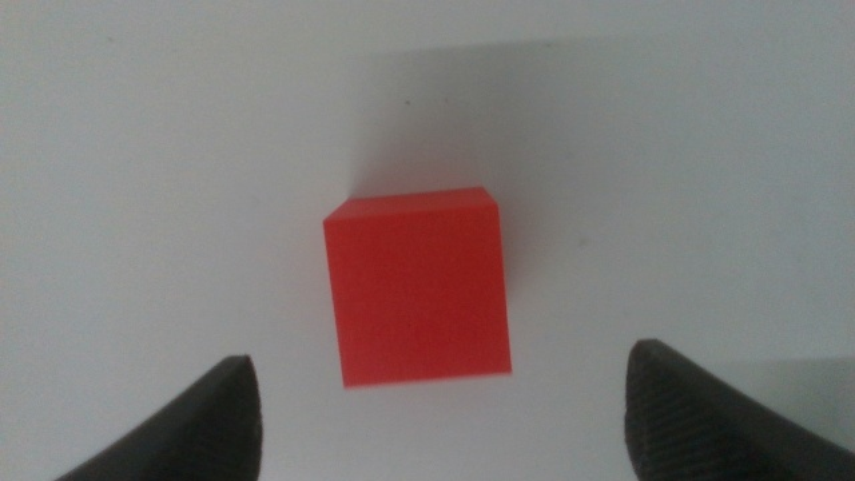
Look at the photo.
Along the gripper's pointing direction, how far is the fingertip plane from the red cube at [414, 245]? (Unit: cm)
5.1 centimetres from the fingertips.

